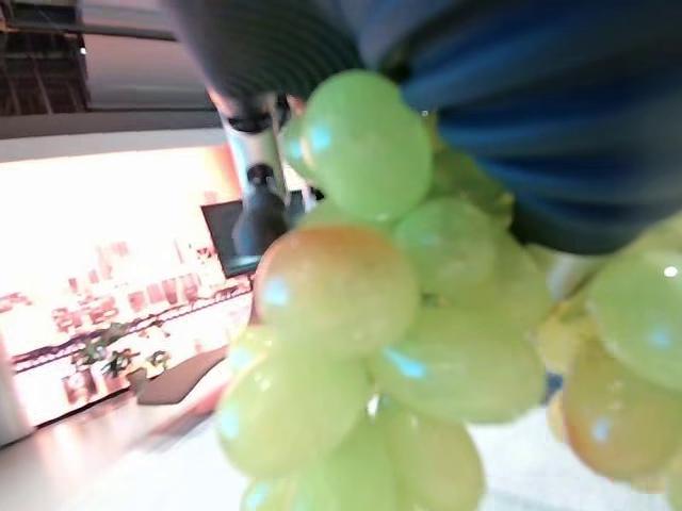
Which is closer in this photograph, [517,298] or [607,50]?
[607,50]

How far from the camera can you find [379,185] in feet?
0.178

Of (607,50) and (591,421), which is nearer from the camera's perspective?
(607,50)

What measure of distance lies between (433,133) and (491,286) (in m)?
0.028

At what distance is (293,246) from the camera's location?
0.052 m

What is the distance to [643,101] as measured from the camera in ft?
0.122

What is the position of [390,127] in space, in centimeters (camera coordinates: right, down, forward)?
(0.6, -2.3, 5.2)

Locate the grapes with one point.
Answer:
(374,320)

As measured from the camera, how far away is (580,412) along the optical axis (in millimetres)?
61

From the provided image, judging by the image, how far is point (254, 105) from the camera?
0.076 metres

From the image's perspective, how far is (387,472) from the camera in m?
0.055

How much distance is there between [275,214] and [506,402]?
76 millimetres

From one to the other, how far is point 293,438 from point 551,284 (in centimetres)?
5.2

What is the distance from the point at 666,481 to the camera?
63mm

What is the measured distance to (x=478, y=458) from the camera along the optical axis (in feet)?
0.205

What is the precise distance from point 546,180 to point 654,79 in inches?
0.58

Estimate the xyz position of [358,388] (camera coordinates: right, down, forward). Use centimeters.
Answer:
(0.2, 1.9, 5.6)
